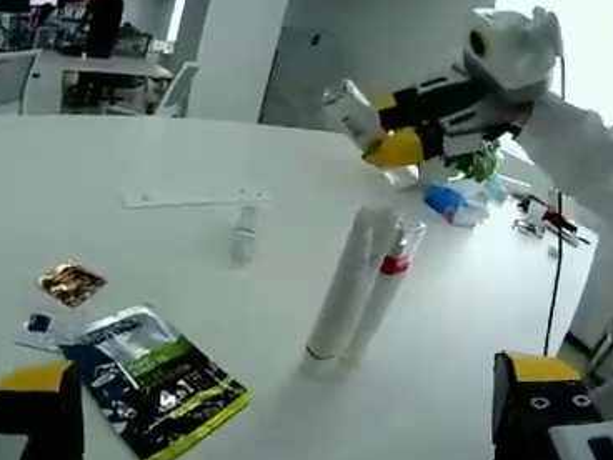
the flat white strip seen at column 195, row 199 or the small gold sachet seen at column 70, row 284 farther away: The flat white strip.
point column 570, row 205 or point column 430, row 290 farther away: Point column 570, row 205.
point column 87, row 27 or the long white tube seen at column 340, row 287 farther away: Point column 87, row 27.
point column 254, row 429 or point column 34, row 105 farther away: Point column 34, row 105.
point column 503, row 182 or point column 533, row 145 farther away: Point column 503, row 182.
Euclidean distance the long white tube seen at column 340, row 287 to the small gold sachet seen at column 70, row 284: 29.8cm.
distance between point column 254, row 429 and point column 34, row 105: 232.6cm.
